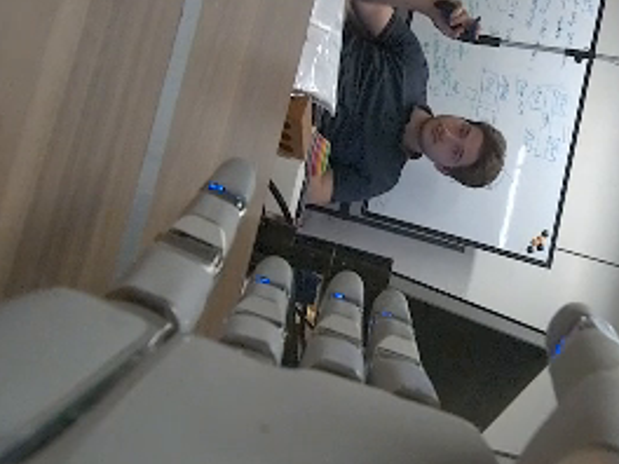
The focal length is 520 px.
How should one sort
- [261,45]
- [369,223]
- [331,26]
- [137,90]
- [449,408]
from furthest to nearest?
[369,223] > [449,408] > [331,26] > [261,45] > [137,90]

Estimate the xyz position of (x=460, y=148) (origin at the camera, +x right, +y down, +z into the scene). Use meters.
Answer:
(0.462, -0.234, 1.520)

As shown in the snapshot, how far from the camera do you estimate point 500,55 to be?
77.99 inches

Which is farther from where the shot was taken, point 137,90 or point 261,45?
point 261,45

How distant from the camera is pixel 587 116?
2.177m

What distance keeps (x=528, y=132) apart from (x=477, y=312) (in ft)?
4.797

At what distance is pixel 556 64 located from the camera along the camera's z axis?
1.962 meters

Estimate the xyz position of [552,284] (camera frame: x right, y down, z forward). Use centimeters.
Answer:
(109.0, 21.9, 215.1)

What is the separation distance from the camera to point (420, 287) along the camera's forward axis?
2.455ft

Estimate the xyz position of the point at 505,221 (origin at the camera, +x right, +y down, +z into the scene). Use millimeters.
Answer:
(774, -40, 1934)

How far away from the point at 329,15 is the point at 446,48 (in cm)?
143.7

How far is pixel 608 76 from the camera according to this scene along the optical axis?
218.1 centimetres

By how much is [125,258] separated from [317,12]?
514 millimetres

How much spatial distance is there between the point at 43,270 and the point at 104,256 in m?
0.039

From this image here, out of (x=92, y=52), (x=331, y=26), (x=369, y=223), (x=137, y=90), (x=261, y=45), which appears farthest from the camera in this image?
(x=369, y=223)

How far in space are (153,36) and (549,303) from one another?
2.257m

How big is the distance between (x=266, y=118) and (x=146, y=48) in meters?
0.217

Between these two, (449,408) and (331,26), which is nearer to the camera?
(331,26)

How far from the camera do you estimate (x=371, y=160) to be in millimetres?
1618

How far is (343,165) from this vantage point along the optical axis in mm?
1639

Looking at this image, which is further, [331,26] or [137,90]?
[331,26]

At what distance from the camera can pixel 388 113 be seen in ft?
5.232

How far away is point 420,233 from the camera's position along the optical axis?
196.5cm
